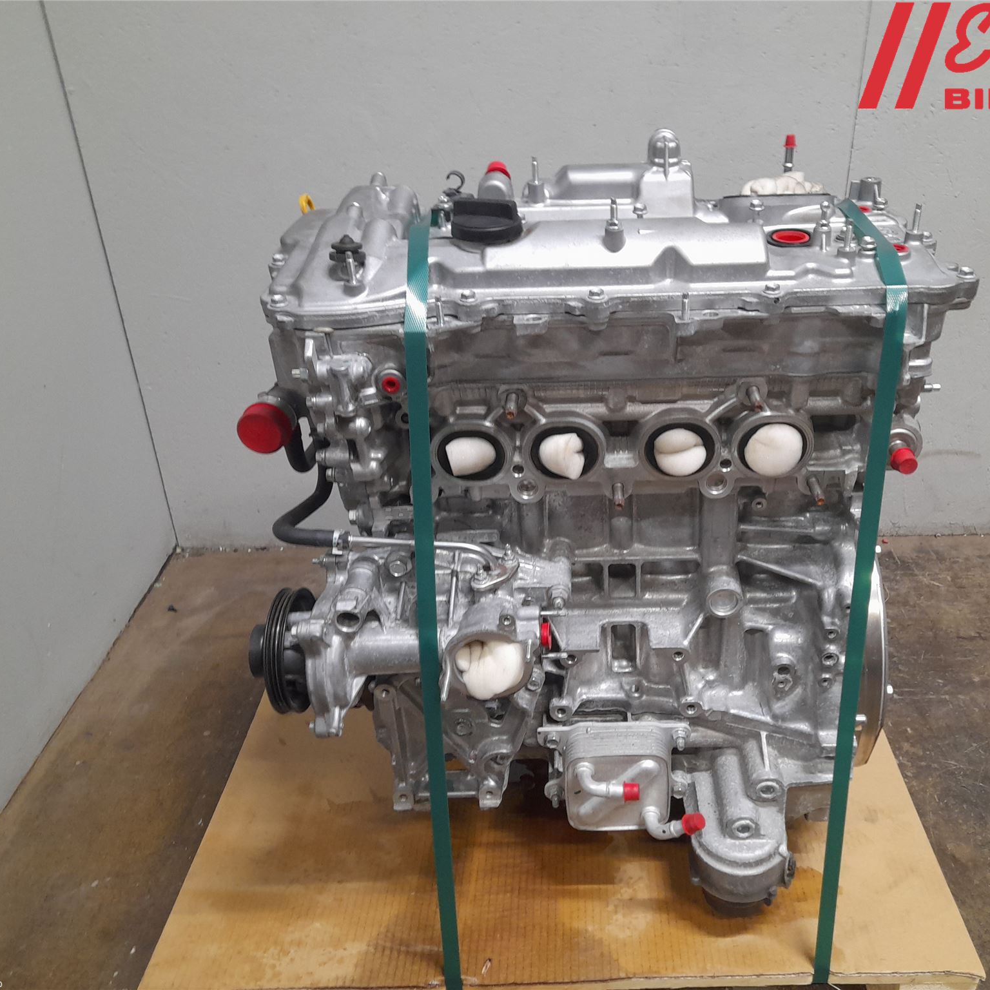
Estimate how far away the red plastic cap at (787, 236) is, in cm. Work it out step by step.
Opposite edges: (768, 238), (810, 236)
Physical size ≈ 3.5 cm
Apparent size = sqrt((810 - 768)^2 + (238 - 236)^2) = 42 px
Focal length ≈ 950 px
Depth = focal length * physical size / apparent size = 950 * 3.5 / 42 = 79.2 cm
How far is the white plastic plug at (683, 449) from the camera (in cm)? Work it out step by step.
Opposite edges: (653, 452), (707, 452)
Physical size ≈ 4.5 cm
Apparent size = 707 - 653 = 54 px
Depth = focal length * physical size / apparent size = 950 * 4.5 / 54 = 79.2 cm
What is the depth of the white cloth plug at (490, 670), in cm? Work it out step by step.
Opposite edges: (454, 663), (526, 663)
Physical size ≈ 6.3 cm
Apparent size = 526 - 454 = 72 px
Depth = focal length * physical size / apparent size = 950 * 6.3 / 72 = 83.1 cm
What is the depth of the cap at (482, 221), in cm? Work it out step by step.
Opposite edges: (450, 222), (523, 227)
Physical size ≈ 6.1 cm
Apparent size = sqrt((523 - 450)^2 + (227 - 222)^2) = 73 px
Depth = focal length * physical size / apparent size = 950 * 6.1 / 73 = 79.4 cm
